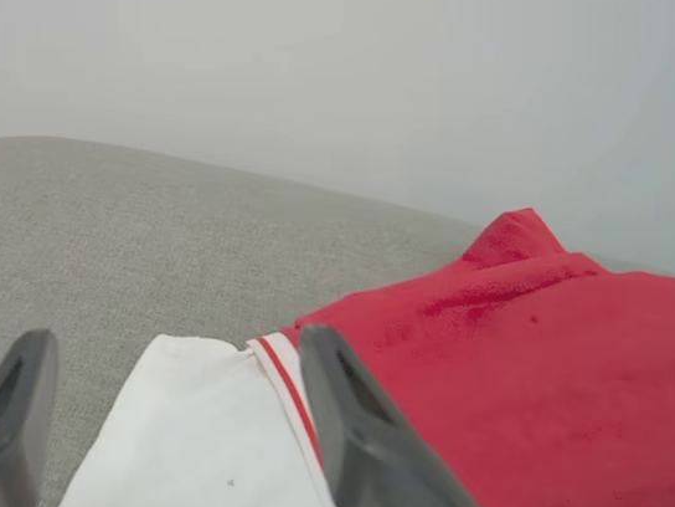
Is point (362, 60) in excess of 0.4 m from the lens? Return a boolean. true
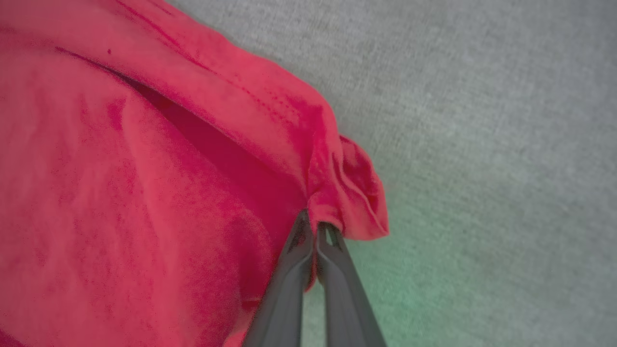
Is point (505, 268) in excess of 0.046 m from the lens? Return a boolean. true
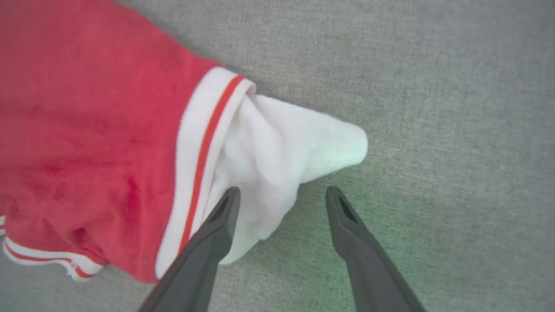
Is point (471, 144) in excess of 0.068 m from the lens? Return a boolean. true
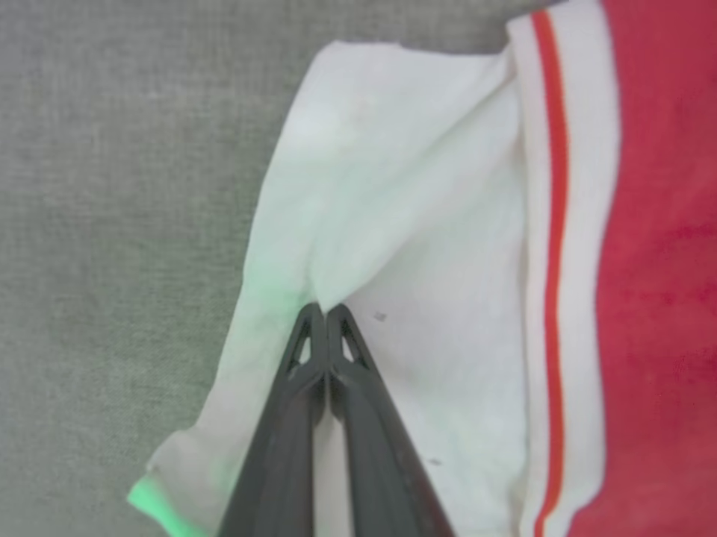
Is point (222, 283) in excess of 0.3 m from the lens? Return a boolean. false
